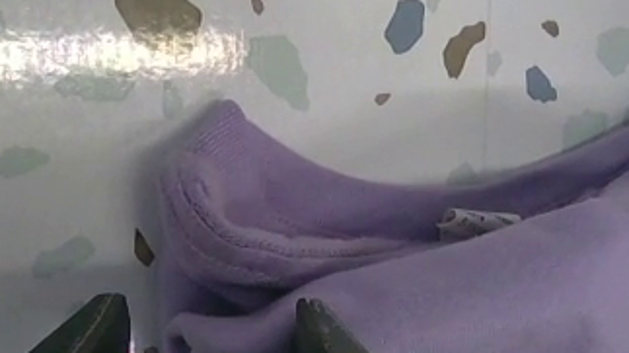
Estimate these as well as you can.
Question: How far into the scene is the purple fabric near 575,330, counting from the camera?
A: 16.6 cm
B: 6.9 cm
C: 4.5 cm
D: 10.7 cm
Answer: A

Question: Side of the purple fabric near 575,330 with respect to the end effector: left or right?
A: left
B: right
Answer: B

